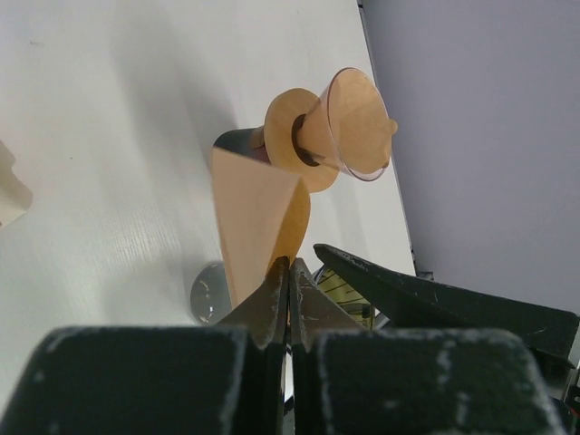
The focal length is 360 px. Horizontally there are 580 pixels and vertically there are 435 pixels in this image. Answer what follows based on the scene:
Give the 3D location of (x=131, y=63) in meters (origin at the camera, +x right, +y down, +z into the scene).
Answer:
(-0.188, -0.183, 0.410)

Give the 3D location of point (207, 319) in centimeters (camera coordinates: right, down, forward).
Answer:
(-11.0, 12.7, 45.3)

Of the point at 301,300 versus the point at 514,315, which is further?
the point at 514,315

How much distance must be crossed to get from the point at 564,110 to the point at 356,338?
82.8 cm

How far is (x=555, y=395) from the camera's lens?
0.491ft

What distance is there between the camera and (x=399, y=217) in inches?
32.66

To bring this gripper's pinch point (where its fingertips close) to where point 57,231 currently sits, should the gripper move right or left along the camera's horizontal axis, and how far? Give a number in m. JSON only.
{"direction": "left", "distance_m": 0.230}

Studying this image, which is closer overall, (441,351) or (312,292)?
(441,351)

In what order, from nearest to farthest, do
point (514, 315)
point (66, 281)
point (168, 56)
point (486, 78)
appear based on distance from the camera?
1. point (514, 315)
2. point (66, 281)
3. point (168, 56)
4. point (486, 78)

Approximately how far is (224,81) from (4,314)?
1.229 ft

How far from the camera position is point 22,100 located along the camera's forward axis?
33.3 centimetres

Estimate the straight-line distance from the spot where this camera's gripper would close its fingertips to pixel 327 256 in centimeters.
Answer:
5.2

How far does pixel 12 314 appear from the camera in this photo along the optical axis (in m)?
0.317

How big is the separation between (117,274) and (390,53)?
76.9 centimetres

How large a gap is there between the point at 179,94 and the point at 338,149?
0.806ft

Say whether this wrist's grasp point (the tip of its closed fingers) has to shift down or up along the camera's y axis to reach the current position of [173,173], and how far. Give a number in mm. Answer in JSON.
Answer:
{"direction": "up", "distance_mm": 76}

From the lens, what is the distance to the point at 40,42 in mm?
347

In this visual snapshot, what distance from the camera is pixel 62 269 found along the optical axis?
34.7cm

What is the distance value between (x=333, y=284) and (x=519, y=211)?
60.2cm

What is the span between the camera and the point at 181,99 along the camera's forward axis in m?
0.453

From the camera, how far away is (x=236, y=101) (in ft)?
1.690

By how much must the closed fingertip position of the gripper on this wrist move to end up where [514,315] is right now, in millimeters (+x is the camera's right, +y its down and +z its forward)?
(104, 27, 13)

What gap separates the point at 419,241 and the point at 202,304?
0.658 m

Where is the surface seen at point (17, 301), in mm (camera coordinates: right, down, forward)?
(-252, 74, 320)

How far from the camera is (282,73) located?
587 mm

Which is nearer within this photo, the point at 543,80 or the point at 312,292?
the point at 312,292

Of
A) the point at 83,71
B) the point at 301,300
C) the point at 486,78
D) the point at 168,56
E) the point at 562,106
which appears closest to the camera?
the point at 301,300
